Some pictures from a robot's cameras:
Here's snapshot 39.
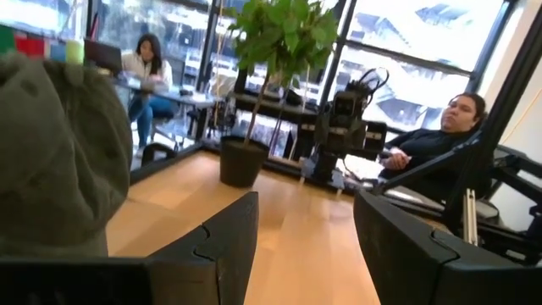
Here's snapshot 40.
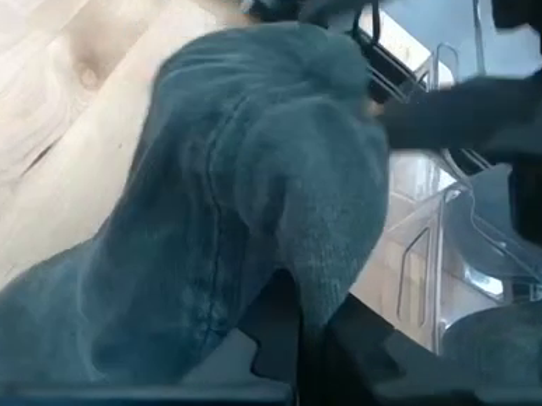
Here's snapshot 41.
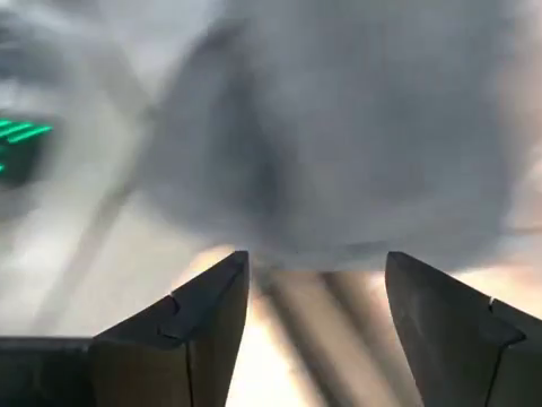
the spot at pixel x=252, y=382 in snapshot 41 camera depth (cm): 31
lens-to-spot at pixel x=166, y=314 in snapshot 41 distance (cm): 7
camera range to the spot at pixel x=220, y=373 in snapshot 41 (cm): 8
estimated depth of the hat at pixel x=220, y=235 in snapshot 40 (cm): 12
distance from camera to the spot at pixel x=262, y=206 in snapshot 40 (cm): 11
